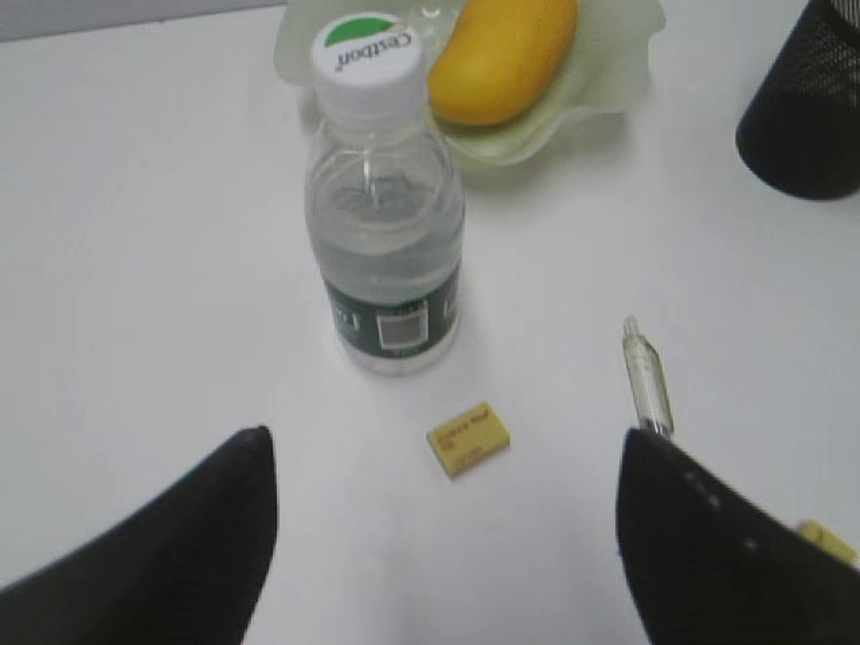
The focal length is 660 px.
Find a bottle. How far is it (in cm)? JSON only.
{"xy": [383, 191], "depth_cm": 21.2}
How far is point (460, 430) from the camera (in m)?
0.29
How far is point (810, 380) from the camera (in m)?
0.31
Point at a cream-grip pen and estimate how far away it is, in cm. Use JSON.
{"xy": [640, 356], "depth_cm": 30.8}
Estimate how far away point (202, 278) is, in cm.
34.1
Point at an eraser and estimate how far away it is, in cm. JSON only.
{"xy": [470, 437], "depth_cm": 28.8}
